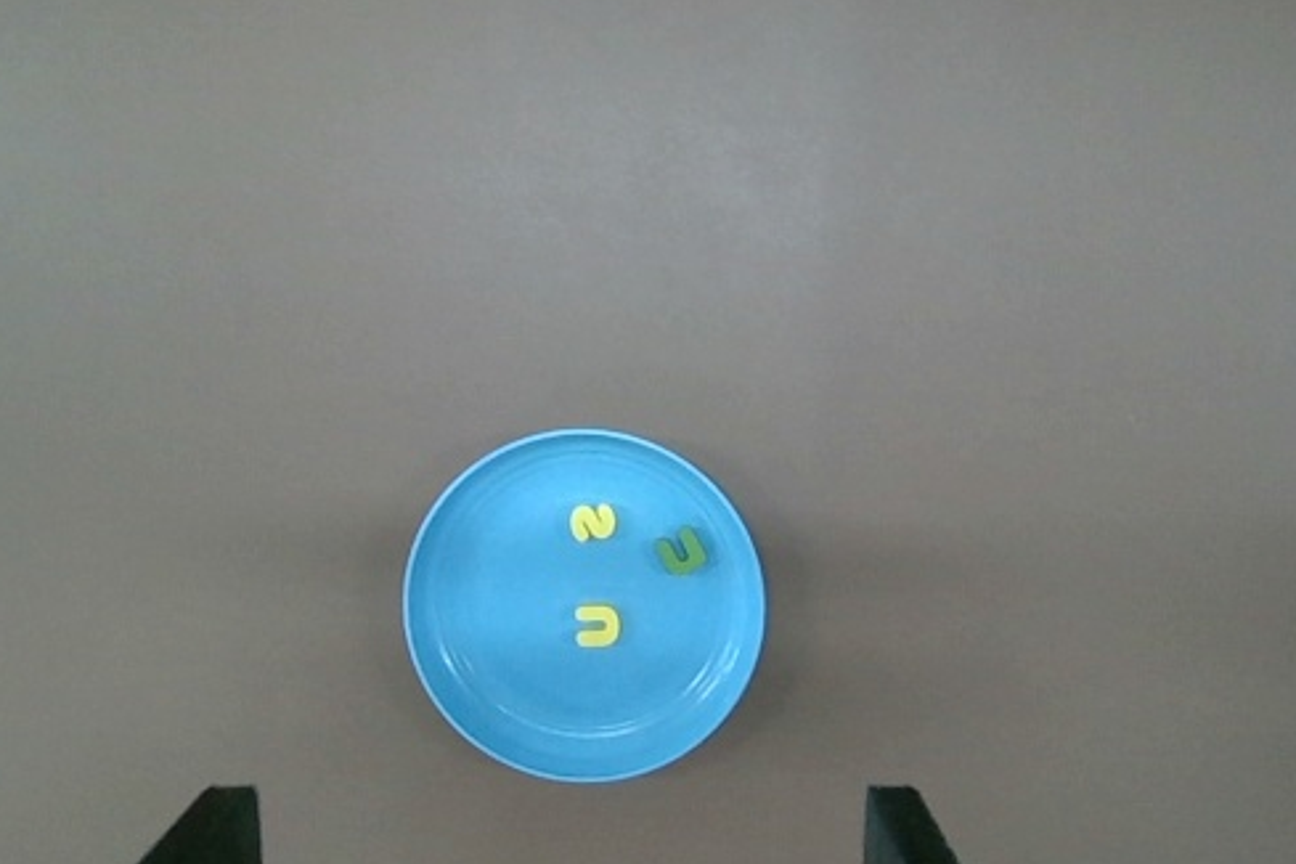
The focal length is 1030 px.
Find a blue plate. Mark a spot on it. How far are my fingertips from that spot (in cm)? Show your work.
Where the fingertips would meet: pixel (566, 808), depth ≈ 16.4 cm
Blue plate: pixel (584, 579), depth ≈ 57.9 cm
Ahead = object depth − fingertip depth = 57.9 − 16.4 = 41.5 cm
Right of the fingertips ≈ -1.6 cm
Down from the fingertips ≈ 2.7 cm
Total distance = √(ahead² + right² + down²) = √(41.5² + (-1.6)² + 2.7²) = 41.6 cm
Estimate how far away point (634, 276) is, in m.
0.57
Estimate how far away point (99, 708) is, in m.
0.60
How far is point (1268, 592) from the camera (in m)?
0.57
